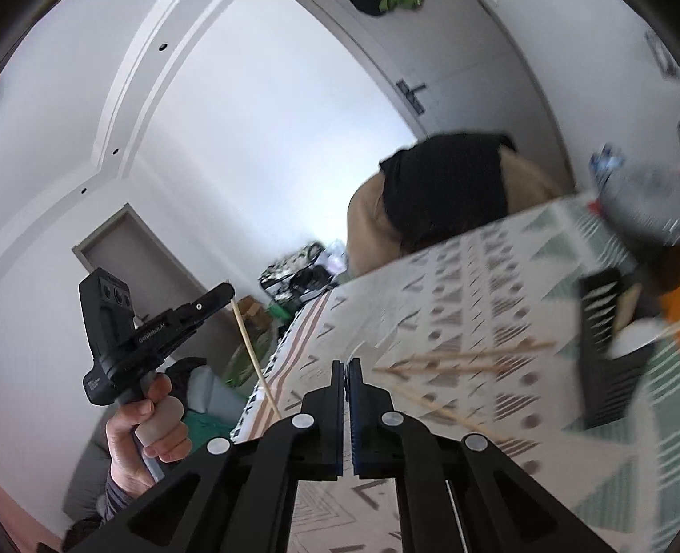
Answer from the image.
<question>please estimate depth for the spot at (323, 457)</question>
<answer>approx. 7 centimetres</answer>
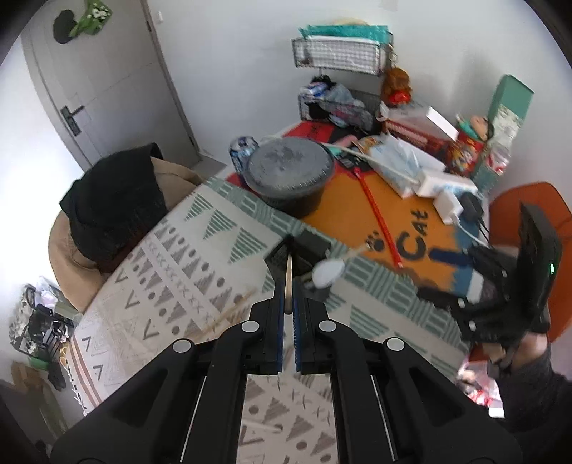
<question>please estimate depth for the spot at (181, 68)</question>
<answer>approx. 102 centimetres</answer>
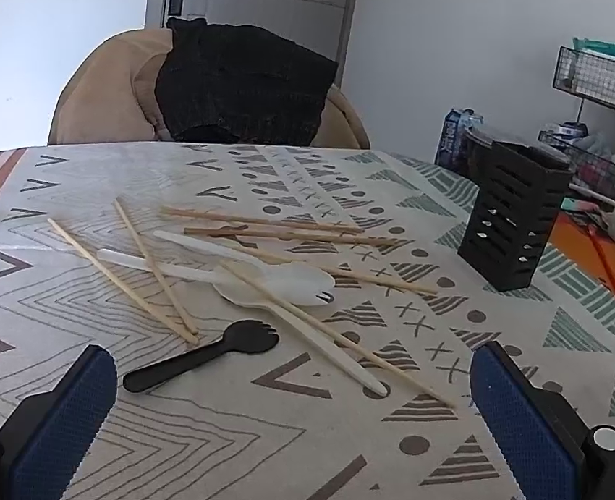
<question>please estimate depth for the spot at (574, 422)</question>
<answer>approx. 7 centimetres</answer>
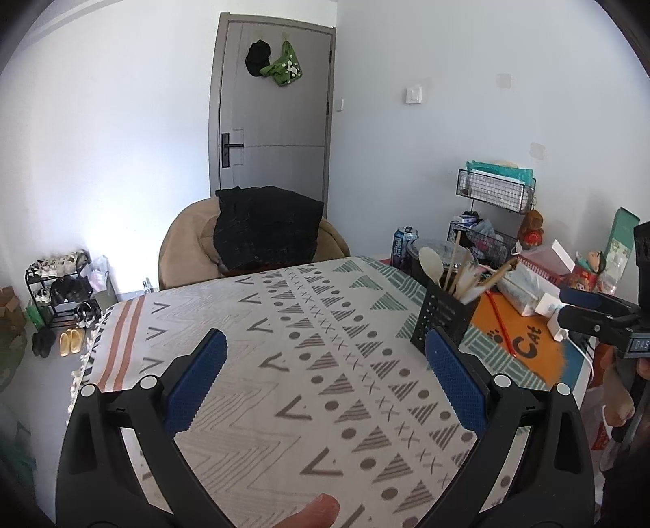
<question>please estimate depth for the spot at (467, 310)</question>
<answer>approx. 30 centimetres</answer>
